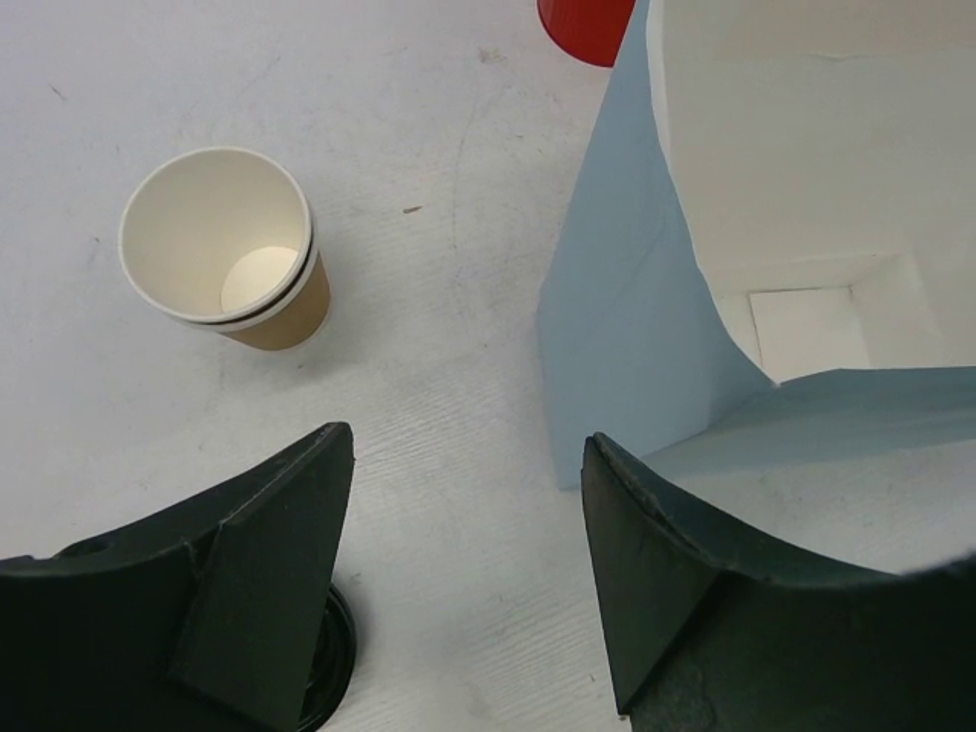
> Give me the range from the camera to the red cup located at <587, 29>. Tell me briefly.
Close to 39.5cm.
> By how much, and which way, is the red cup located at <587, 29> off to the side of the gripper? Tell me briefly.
Should be 6.8cm to the right.
